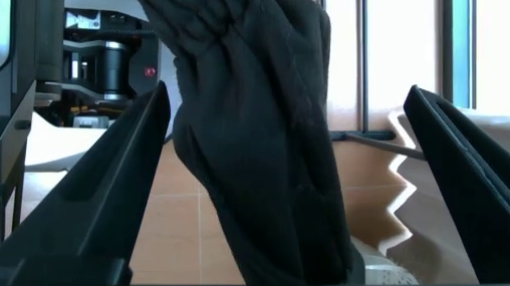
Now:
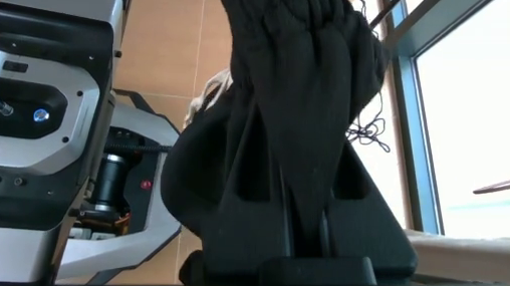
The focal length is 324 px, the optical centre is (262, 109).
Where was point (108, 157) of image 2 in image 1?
[107, 44]
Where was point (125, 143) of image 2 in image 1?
[121, 27]
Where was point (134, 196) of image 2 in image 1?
[139, 84]
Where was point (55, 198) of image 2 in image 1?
out of view
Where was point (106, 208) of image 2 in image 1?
[116, 96]
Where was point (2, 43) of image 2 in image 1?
out of view
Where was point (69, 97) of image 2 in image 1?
out of view
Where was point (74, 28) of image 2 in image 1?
out of view
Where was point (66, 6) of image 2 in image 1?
out of view
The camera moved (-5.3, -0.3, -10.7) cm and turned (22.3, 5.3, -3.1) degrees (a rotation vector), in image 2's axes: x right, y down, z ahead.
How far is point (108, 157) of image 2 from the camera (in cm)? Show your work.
In image 1: (107, 44)
Lens distortion: small
With the camera's turn undone = (107, 44) rotated by (-22.3, -5.3, 3.1) degrees = (70, 162)
Shift in x = 70 - 108 = -38 px
Pixels from centre = 70 - 262 = -192 px
Depth = (focal length · move right - pixels from centre · move ahead) / shift = (324 · (-5.3) - (-192) · (-10.7)) / (-38) = (-1717.2 - 2054.4) / (-38) = -3771.6 / (-38) = 99.3 cm
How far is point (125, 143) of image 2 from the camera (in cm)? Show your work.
In image 1: (121, 27)
Lens distortion: small
With the camera's turn undone = (121, 27) rotated by (-22.3, -5.3, 3.1) degrees = (89, 146)
Shift in x = 89 - 125 = -36 px
Pixels from centre = 89 - 262 = -173 px
Depth = (focal length · move right - pixels from centre · move ahead) / shift = (324 · (-5.3) - (-173) · (-10.7)) / (-36) = (-1717.2 - 1851.1) / (-36) = -3568.3 / (-36) = 99.1 cm
